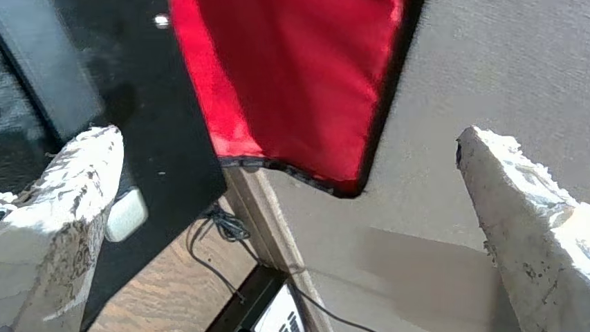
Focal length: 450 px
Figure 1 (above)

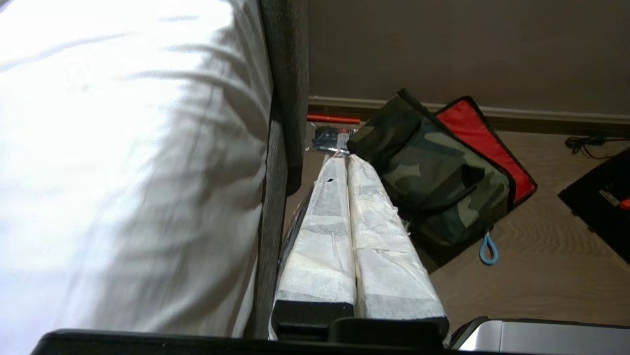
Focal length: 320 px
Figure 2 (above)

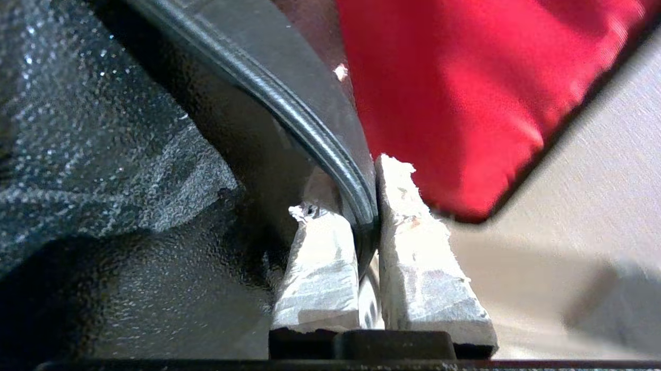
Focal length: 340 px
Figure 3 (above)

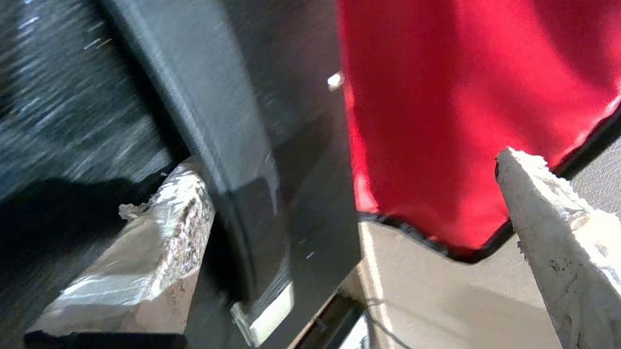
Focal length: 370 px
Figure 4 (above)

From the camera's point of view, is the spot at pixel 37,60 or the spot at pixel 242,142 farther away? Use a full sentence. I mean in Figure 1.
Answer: Depth comparison of the spot at pixel 242,142 and the spot at pixel 37,60: the farther is the spot at pixel 242,142.
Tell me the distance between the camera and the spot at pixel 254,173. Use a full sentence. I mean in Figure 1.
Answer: Seen from the camera, the spot at pixel 254,173 lies at a depth of 498 mm.
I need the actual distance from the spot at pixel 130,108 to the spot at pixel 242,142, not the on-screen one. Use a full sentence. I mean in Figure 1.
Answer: The distance from the spot at pixel 130,108 to the spot at pixel 242,142 is 207 mm.
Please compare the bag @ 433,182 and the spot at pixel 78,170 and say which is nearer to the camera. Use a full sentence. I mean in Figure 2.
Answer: In the depth comparison of the bag @ 433,182 and the spot at pixel 78,170, the closer one is the spot at pixel 78,170.
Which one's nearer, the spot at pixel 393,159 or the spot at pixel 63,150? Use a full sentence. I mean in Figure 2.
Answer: The nearer to the camera, of the spot at pixel 393,159 and the spot at pixel 63,150, is the spot at pixel 63,150.
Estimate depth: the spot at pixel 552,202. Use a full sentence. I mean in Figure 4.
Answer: Measured from the camera, the spot at pixel 552,202 is 89 mm away.
